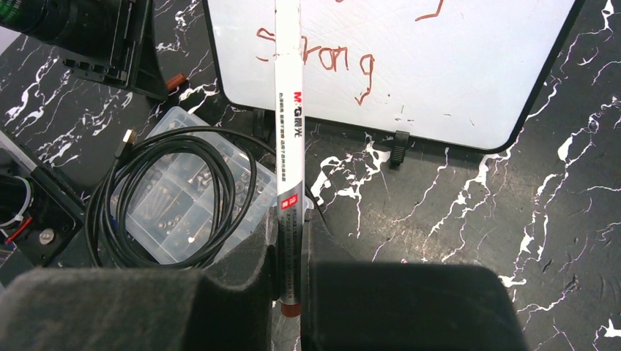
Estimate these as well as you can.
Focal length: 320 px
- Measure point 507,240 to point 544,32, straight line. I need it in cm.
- 17.3 centimeters.
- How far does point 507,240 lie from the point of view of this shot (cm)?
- 28.6 centimeters.
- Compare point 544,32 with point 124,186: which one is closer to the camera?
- Point 544,32.
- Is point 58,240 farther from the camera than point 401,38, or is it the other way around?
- Point 58,240.
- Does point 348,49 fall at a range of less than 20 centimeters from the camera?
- No.
